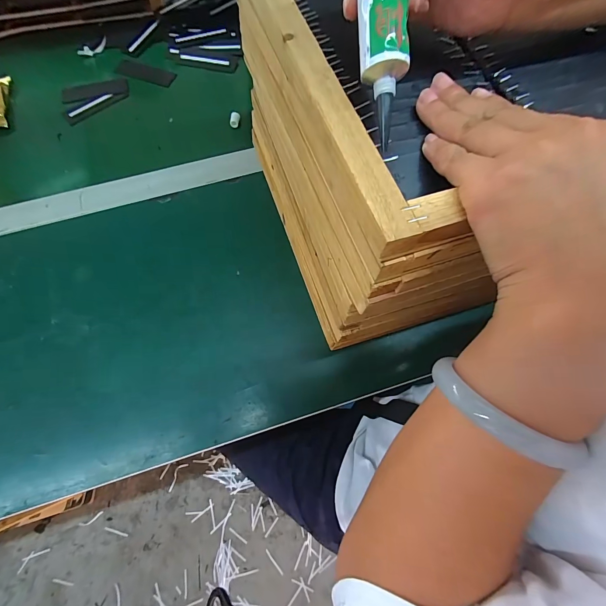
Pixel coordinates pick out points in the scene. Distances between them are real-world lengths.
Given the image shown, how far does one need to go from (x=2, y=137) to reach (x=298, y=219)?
0.46m

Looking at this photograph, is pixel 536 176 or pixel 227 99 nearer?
pixel 536 176

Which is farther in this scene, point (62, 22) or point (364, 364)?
point (62, 22)

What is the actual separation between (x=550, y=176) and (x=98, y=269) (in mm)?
383

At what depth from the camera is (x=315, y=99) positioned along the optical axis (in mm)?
186

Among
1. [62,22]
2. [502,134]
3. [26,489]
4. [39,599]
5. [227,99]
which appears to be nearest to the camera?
[502,134]

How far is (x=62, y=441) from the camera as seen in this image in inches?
10.34

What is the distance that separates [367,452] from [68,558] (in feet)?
3.31

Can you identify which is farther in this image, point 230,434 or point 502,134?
point 230,434

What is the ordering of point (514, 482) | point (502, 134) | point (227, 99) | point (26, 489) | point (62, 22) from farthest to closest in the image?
point (62, 22) > point (227, 99) > point (26, 489) > point (502, 134) > point (514, 482)

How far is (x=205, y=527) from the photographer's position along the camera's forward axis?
0.86 metres

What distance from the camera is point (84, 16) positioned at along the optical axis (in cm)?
50.7

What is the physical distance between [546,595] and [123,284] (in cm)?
38.5

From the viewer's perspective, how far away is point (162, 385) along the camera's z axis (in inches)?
11.56

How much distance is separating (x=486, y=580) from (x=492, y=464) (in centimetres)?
5.1

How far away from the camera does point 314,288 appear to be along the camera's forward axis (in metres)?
0.32

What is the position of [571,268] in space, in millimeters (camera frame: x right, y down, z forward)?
(101, -12, 129)

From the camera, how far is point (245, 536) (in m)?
0.86

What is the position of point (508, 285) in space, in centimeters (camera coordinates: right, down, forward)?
(8.8, -0.7, 14.5)

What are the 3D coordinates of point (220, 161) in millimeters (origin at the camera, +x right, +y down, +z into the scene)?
(-108, -177, 406)

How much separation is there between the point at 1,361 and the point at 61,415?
3.57 inches

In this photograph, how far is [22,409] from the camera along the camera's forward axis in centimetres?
27.4

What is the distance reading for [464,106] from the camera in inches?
7.42
